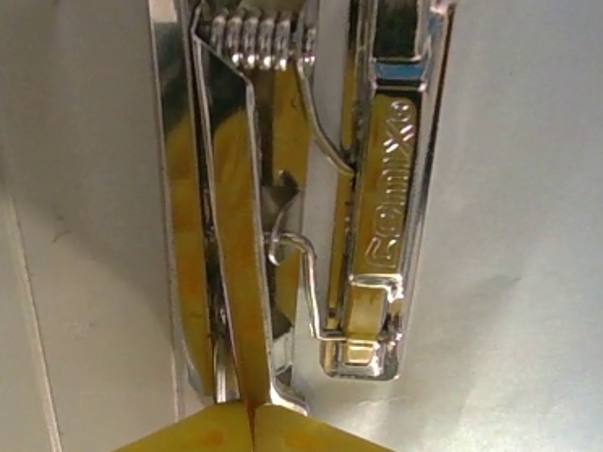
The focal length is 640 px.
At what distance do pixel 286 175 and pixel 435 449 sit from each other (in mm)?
56

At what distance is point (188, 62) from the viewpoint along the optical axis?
7.0 centimetres

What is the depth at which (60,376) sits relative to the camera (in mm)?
94

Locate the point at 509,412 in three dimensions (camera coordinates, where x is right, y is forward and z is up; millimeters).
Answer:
(33, 103, -29)

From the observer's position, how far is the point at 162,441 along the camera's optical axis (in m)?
0.078

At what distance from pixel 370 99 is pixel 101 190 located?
0.114 feet

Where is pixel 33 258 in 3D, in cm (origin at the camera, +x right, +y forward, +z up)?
(-3.6, 8.3, -0.4)

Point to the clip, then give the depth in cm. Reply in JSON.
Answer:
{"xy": [383, 112], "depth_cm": 7.6}

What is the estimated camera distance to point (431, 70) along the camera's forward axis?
74 mm

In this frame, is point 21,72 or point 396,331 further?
point 396,331

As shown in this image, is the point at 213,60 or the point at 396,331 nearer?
the point at 213,60

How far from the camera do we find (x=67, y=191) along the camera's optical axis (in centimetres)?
7.8

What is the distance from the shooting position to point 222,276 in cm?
8.2

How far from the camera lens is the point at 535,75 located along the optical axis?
0.249 ft

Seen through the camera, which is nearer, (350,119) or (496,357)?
(350,119)

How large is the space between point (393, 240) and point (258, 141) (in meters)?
0.023

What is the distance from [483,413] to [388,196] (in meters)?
0.044

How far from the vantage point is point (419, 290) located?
0.297 ft
